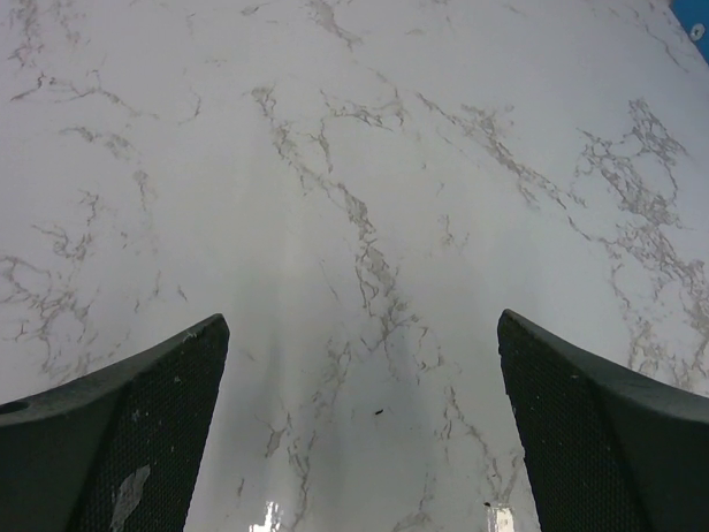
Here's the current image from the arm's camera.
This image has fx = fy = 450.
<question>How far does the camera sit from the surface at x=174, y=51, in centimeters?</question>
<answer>28.7 cm or so.</answer>
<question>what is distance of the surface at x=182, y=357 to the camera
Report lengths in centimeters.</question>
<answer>Roughly 11.4 cm.</answer>
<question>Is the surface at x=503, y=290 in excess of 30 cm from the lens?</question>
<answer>No</answer>
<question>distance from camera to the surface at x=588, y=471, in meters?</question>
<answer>The depth is 0.089 m.</answer>
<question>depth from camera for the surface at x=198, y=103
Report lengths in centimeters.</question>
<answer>The camera is 27.0 cm from the surface at x=198, y=103.</answer>
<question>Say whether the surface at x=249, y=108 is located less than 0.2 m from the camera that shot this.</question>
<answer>No</answer>
